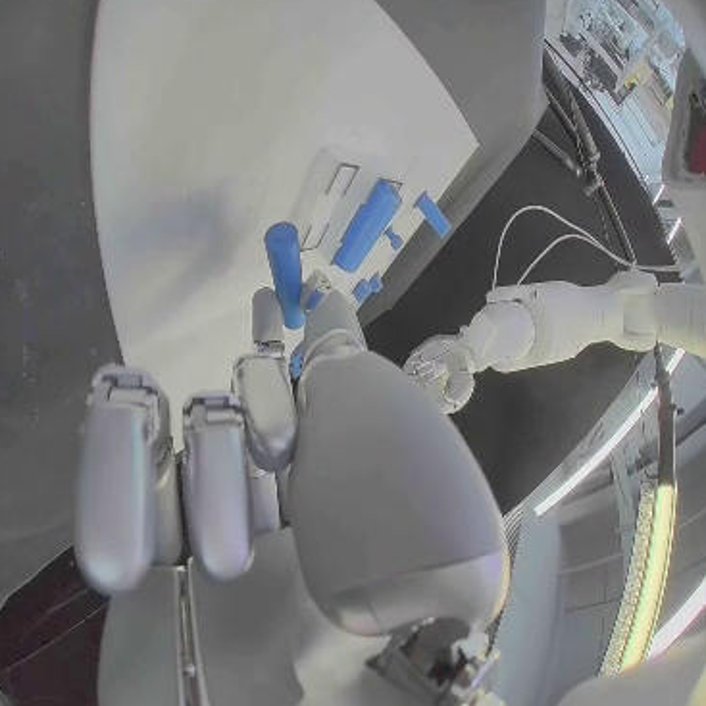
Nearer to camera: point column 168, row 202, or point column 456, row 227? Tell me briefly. Point column 168, row 202, by the look of it.
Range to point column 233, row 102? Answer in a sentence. It's roughly 7.3 cm from the lens.
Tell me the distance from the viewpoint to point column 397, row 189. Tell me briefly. Depth: 18.1 cm.
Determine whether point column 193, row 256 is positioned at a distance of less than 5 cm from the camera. No.
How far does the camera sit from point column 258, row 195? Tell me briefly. Close to 11.9 cm.
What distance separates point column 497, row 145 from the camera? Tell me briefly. Close to 37.2 cm.
